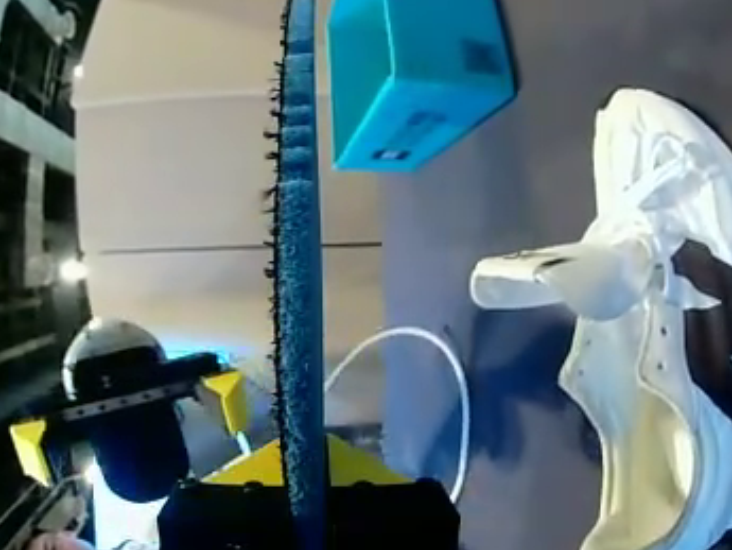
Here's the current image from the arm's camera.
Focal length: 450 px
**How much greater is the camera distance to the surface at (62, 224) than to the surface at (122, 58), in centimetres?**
401 centimeters.

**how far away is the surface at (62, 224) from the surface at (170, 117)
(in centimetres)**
546 centimeters.

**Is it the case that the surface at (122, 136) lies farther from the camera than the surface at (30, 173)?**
No.

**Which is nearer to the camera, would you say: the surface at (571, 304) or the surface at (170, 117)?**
The surface at (571, 304).

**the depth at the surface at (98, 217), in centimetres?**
175 centimeters.

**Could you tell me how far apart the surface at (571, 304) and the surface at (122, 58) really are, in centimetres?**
216 centimeters.

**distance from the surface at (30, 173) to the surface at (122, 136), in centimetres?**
486 centimeters.

